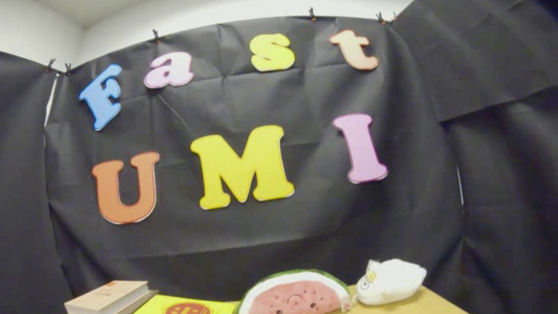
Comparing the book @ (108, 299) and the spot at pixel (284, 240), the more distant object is the spot at pixel (284, 240).
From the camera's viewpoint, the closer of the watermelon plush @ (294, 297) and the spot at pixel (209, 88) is the watermelon plush @ (294, 297).
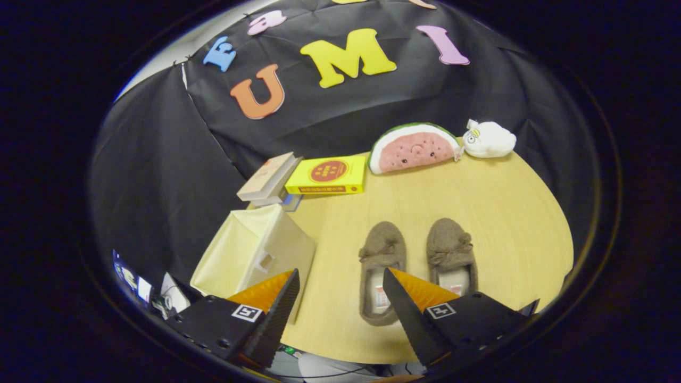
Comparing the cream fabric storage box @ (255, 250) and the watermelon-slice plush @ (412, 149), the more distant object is the watermelon-slice plush.
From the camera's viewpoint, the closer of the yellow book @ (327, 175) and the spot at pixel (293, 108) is the yellow book @ (327, 175).
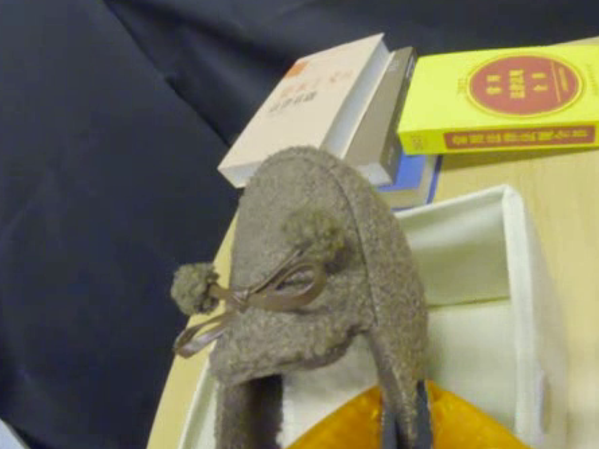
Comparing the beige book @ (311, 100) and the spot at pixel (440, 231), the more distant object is the beige book @ (311, 100).
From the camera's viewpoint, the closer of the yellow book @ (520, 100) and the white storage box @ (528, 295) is the white storage box.
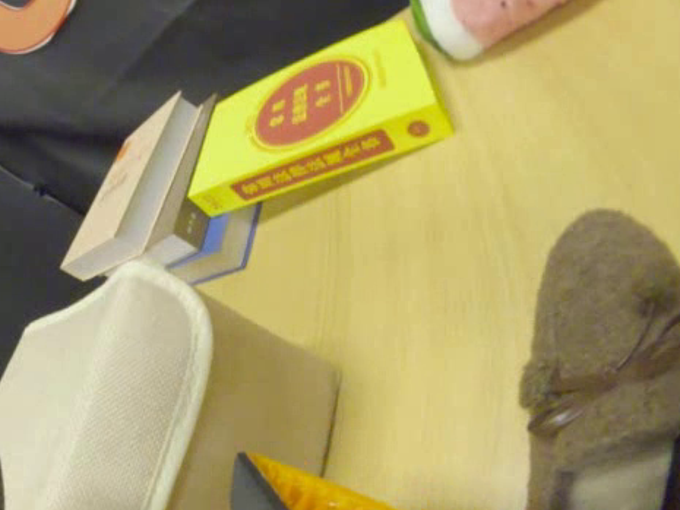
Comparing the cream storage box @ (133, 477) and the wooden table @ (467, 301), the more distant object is the wooden table.
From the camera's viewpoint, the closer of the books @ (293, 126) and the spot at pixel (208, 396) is the spot at pixel (208, 396).
